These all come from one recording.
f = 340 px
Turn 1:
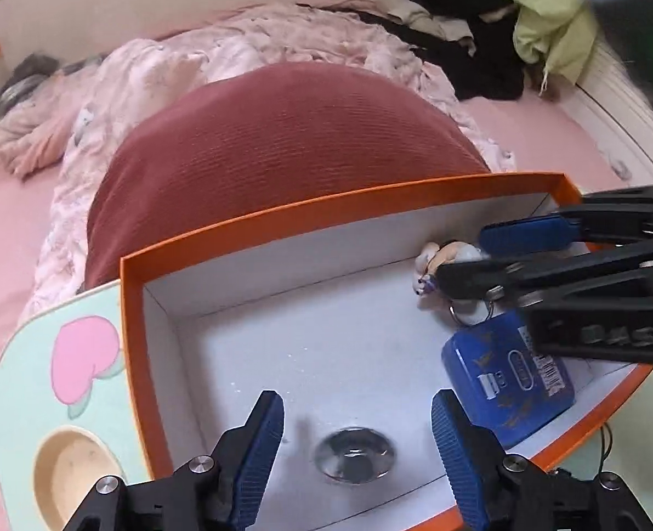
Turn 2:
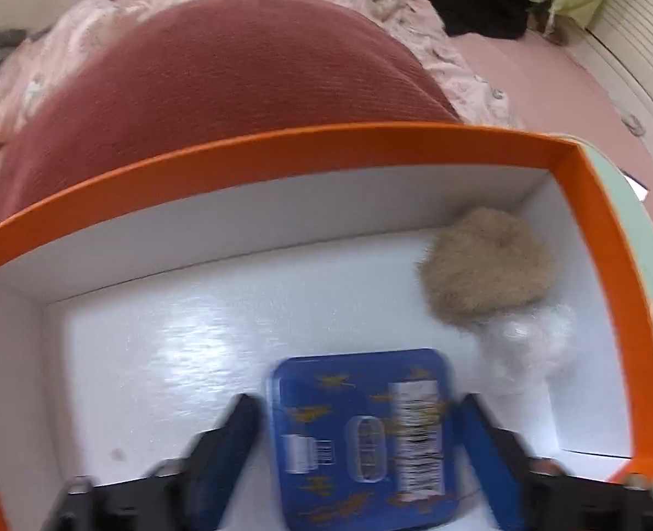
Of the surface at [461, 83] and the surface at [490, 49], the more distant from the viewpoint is the surface at [490, 49].
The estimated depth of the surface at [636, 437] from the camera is 7.8 centimetres.
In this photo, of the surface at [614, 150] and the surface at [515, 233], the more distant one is the surface at [614, 150].
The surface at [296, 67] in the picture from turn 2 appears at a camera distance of 15.8 centimetres.
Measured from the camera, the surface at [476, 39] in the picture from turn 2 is 57.5 centimetres away.
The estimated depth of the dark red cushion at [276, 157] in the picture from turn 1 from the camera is 20.2 centimetres.
